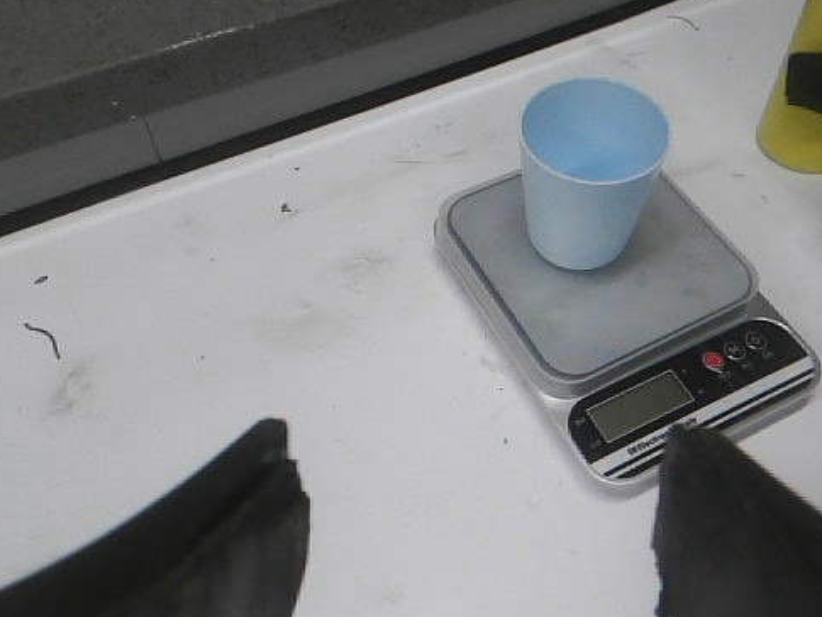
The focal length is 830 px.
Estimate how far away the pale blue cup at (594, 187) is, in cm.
43.3
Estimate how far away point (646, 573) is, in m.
0.40
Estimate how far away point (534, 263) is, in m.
0.46
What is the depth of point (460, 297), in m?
0.49
